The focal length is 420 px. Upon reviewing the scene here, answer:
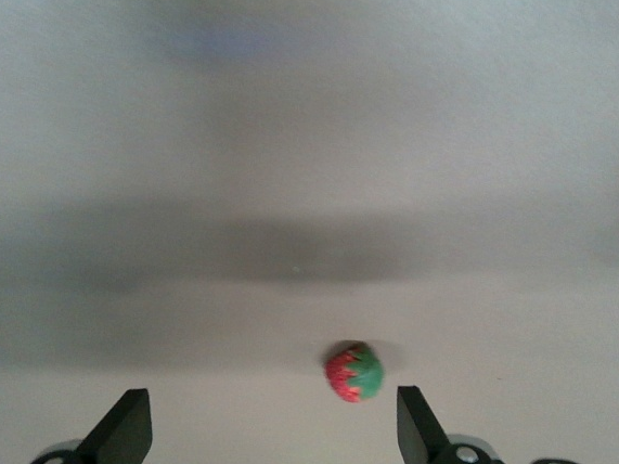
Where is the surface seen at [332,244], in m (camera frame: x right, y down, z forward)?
(0.012, 0.007, 0.223)

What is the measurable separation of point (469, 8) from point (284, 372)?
228 mm

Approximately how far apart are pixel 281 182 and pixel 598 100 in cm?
14.1

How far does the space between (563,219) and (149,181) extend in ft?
0.68

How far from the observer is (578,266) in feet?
0.72

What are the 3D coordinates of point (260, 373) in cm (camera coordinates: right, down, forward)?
(-3.3, 9.6, 28.2)

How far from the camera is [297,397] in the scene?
11.52 inches

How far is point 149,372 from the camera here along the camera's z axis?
289 millimetres

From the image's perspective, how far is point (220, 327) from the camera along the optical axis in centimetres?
26.1

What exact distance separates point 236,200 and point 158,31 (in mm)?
82

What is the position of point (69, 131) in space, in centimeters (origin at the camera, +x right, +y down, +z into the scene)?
(-11.6, -4.8, 20.0)

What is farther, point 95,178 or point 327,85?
point 95,178

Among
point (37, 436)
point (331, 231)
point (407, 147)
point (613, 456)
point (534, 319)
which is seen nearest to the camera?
point (407, 147)

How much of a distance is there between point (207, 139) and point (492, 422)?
268 millimetres

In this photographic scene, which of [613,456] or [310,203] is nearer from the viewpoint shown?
[310,203]

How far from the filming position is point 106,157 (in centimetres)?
20.6

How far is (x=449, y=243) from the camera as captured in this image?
0.22m

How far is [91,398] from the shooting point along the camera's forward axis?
0.31 meters

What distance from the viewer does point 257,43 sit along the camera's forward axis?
174 millimetres

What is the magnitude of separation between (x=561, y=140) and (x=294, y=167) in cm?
12.0

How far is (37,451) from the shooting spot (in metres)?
0.36

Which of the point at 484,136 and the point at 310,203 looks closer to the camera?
the point at 484,136

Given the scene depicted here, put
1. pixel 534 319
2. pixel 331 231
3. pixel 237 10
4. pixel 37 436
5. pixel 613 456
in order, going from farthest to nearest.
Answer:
pixel 37 436
pixel 613 456
pixel 534 319
pixel 331 231
pixel 237 10
